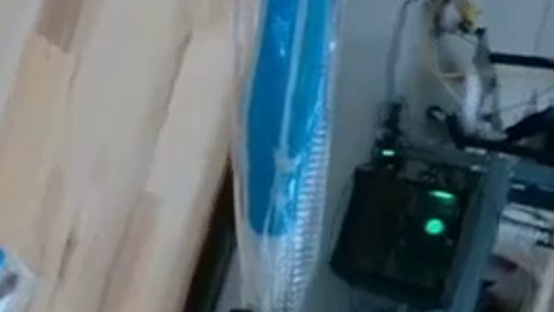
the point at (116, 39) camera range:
0.41 m
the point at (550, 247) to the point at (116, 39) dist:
2.46 m
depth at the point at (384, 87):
3.03 m
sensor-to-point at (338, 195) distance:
2.69 m
